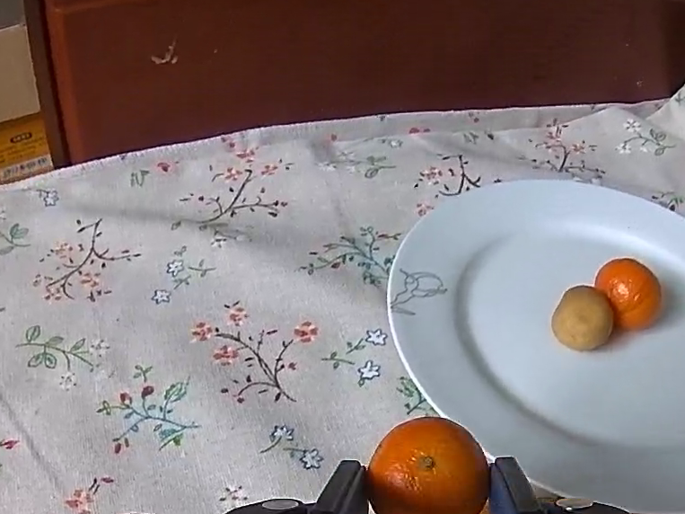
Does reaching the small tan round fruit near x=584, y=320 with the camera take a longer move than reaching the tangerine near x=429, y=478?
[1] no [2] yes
2
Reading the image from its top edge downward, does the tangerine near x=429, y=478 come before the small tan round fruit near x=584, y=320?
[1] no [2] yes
1
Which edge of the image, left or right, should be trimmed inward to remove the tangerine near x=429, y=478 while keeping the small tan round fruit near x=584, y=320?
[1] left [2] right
1
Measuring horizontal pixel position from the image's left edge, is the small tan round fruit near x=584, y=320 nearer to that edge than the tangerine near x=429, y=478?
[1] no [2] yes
1
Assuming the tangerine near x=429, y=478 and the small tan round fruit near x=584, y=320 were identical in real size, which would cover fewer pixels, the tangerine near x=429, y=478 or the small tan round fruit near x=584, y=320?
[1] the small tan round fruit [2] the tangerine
1
